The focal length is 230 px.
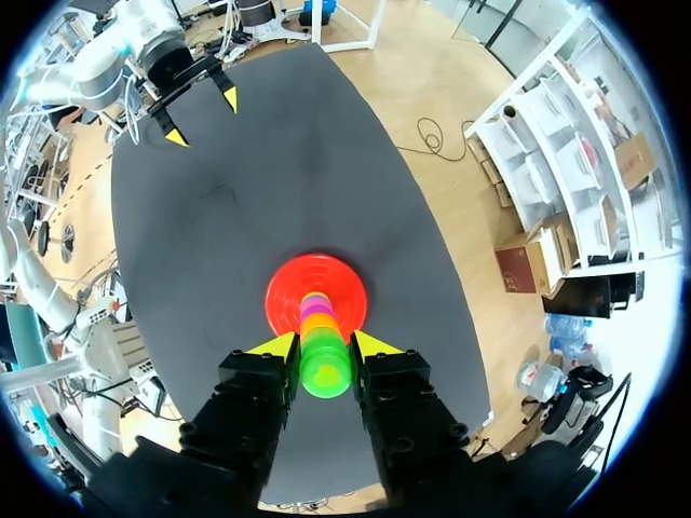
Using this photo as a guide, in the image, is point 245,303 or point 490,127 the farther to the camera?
point 490,127

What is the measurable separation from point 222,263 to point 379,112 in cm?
134.9

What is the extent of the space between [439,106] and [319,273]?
165.1cm

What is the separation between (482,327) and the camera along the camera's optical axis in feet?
3.909

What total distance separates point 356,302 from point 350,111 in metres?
0.386

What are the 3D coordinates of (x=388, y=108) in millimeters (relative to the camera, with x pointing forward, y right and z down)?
(1252, 360, -944)

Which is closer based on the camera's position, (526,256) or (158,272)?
(158,272)

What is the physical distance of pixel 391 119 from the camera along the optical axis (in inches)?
48.99

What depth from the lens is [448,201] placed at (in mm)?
1226

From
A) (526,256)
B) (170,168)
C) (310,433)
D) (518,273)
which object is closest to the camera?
(310,433)

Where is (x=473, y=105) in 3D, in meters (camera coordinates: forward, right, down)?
(1.319, 1.153, -1.211)

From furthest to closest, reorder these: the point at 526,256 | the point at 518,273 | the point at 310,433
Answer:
1. the point at 518,273
2. the point at 526,256
3. the point at 310,433

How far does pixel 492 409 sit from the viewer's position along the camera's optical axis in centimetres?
115.8

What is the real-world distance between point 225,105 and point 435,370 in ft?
2.443

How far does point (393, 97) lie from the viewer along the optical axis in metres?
1.266

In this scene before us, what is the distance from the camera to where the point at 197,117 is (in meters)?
0.403

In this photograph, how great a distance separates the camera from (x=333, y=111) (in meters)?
0.418

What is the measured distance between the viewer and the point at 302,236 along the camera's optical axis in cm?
39.4

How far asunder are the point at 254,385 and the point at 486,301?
1538mm

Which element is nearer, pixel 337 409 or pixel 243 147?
pixel 337 409

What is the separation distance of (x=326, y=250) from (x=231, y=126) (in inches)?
13.40

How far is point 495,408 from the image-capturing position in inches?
45.62

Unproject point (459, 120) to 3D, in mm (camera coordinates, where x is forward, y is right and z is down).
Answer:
(1289, 931, -976)
